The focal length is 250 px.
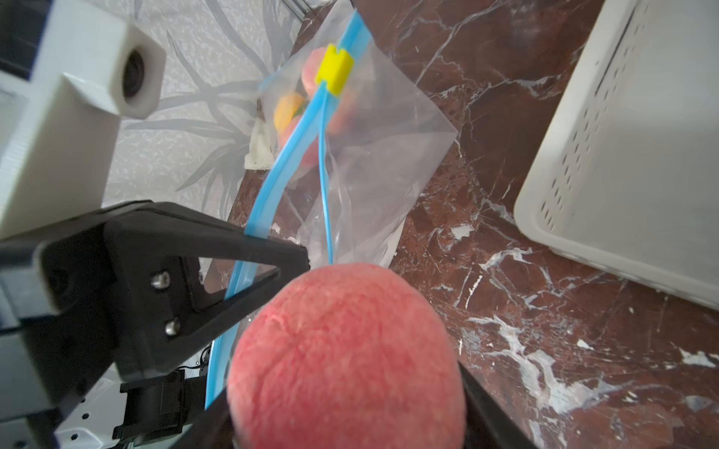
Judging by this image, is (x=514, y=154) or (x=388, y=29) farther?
(x=388, y=29)

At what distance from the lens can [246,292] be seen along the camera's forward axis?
126 millimetres

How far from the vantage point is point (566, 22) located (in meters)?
0.241

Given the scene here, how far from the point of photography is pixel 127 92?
0.329 feet

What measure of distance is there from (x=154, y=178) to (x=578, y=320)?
28.70 inches

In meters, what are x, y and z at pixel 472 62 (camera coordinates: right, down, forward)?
(0.142, -0.179, 0.294)

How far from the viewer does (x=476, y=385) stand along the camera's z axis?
0.268ft

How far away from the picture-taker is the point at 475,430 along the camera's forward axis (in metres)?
0.072

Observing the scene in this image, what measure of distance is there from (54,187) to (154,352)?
6.9 centimetres

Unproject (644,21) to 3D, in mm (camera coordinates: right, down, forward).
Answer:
(207, -135, 178)

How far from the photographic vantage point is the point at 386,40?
401 mm

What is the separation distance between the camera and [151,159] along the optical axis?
1.794 feet

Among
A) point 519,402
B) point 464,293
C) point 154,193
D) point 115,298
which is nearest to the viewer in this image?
point 115,298

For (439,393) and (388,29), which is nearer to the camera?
(439,393)

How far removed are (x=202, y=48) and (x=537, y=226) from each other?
694 mm

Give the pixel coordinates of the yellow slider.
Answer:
(335,68)

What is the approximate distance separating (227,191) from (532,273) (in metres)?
0.673

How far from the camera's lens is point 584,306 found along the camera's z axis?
0.610ft
